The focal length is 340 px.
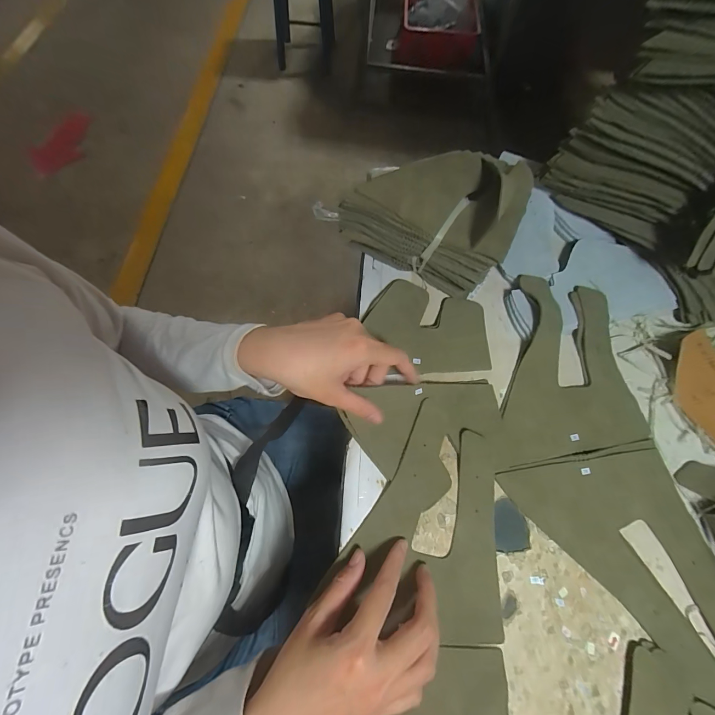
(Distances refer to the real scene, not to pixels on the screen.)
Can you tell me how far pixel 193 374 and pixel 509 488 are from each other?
298 millimetres

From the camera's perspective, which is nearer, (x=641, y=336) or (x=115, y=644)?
(x=115, y=644)

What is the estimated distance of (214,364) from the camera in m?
0.272

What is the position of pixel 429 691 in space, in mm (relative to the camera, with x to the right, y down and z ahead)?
(52, 245, 247)

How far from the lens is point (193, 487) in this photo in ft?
0.669

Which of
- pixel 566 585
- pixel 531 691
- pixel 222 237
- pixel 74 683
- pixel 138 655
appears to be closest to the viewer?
pixel 74 683

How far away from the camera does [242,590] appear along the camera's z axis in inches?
12.67

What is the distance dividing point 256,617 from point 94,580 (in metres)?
0.242

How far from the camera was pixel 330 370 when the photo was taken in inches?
10.28

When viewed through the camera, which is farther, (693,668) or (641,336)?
(641,336)

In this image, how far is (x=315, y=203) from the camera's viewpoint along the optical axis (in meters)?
1.557

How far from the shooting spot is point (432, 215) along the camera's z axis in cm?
31.9

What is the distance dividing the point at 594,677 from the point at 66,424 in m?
0.391

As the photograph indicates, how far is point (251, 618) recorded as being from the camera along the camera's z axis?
0.330m

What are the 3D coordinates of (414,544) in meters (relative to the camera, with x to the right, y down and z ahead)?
(0.048, 0.157, 0.282)

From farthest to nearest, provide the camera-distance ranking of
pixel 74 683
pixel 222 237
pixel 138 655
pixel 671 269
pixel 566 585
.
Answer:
pixel 222 237
pixel 671 269
pixel 566 585
pixel 138 655
pixel 74 683

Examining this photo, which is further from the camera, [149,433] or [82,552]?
[149,433]

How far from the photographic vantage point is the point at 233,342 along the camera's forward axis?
26.5 centimetres

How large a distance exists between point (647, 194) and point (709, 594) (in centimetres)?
35.8

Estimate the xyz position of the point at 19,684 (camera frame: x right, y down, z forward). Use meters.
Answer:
(-0.127, 0.123, 0.127)

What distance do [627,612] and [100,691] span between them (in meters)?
0.359

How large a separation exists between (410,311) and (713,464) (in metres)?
0.319

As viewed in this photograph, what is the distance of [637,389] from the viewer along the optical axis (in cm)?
34.5
